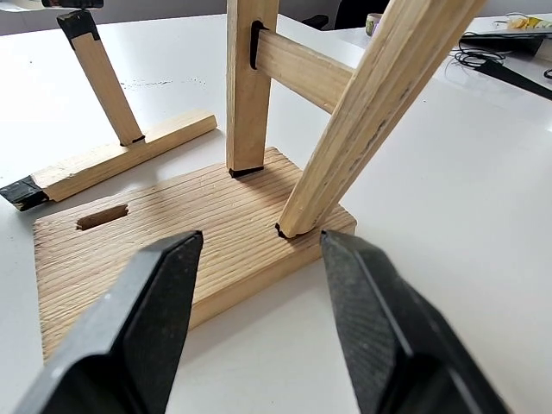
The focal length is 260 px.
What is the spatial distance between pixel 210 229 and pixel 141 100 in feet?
0.985

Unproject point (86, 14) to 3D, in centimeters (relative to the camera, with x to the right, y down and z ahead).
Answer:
(-15.0, -16.9, 20.9)

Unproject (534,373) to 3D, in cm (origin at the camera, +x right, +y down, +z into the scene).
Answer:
(17.1, 9.8, 16.5)

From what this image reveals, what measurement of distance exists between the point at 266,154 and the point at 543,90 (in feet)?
1.885

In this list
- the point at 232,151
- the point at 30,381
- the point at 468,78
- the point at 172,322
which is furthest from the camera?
the point at 468,78

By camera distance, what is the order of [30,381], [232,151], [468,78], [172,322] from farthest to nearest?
[468,78]
[232,151]
[30,381]
[172,322]

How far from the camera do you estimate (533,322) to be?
7.43 inches

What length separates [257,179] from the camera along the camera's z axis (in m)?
0.249

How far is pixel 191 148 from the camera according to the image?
0.316m

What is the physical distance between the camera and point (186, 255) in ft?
0.283

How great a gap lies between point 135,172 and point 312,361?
25.4 centimetres

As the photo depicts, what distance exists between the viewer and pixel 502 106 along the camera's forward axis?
427mm

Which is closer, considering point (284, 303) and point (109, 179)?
point (284, 303)

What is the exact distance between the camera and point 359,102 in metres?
0.121

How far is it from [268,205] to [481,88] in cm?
51.2

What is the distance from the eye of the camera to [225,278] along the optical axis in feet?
0.581

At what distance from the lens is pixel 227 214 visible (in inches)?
8.56

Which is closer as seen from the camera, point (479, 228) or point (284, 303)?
point (284, 303)

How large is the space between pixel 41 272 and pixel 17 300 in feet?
0.124

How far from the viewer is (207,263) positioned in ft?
0.605

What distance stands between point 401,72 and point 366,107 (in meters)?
0.018

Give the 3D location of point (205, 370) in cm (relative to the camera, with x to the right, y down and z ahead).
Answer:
(-4.0, 9.1, 16.1)

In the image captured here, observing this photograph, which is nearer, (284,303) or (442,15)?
(442,15)
